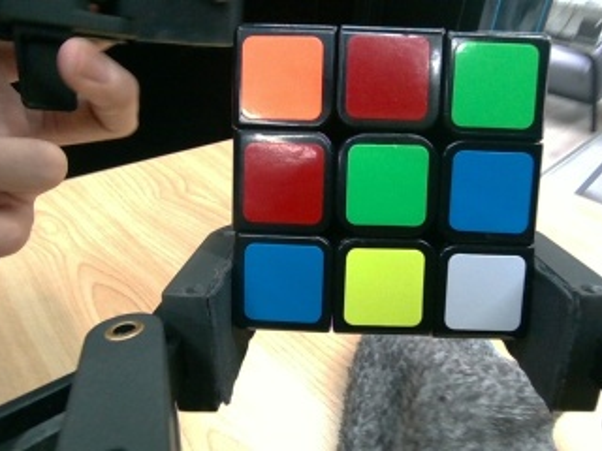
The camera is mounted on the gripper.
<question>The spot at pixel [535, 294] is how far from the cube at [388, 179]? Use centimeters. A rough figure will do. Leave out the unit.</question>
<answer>4</answer>
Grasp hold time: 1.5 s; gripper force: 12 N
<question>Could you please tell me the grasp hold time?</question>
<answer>1.5 s</answer>
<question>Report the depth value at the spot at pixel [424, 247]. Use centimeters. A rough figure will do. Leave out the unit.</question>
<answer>8</answer>
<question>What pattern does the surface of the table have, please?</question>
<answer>Light wood grain</answer>
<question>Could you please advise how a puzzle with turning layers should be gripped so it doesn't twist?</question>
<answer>Hold it firmly and evenly</answer>
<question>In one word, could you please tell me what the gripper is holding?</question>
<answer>Cube</answer>
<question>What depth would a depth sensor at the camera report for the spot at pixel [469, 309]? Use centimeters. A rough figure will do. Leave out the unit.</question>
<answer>8</answer>
